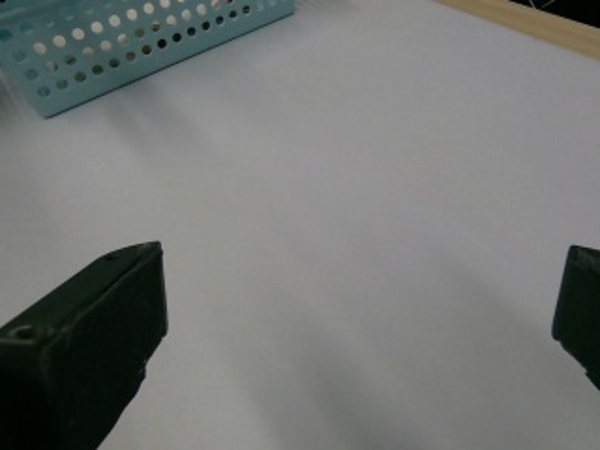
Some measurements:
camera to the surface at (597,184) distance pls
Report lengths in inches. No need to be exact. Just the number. 9
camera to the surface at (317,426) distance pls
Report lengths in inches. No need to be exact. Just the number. 7
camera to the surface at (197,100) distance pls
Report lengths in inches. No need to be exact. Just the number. 14
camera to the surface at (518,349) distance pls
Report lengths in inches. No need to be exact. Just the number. 7
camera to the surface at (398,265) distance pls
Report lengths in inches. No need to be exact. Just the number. 8
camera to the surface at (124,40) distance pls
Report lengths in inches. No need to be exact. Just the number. 14
